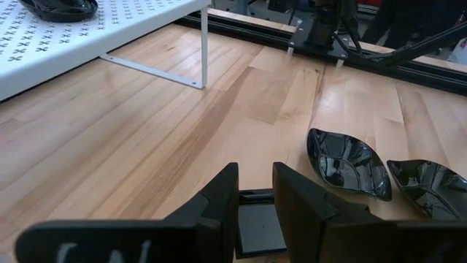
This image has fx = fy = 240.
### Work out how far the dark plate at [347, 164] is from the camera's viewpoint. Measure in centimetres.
25.3 centimetres

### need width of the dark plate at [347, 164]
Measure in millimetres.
83 millimetres

